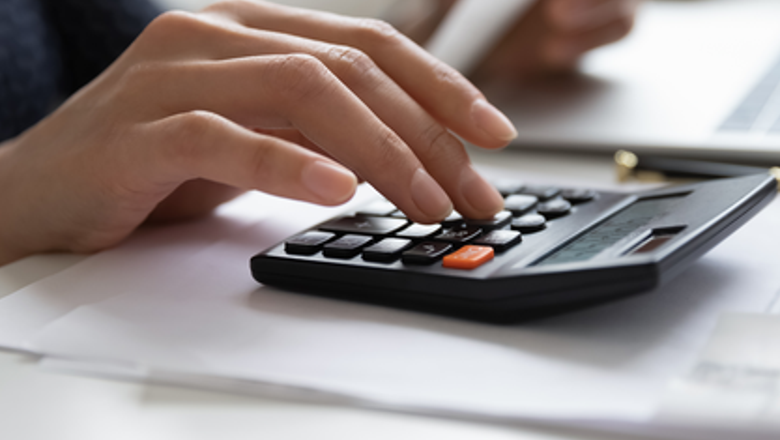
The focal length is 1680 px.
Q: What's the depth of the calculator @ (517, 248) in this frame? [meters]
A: 0.467 m
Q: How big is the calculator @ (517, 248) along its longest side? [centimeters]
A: 14.4 cm
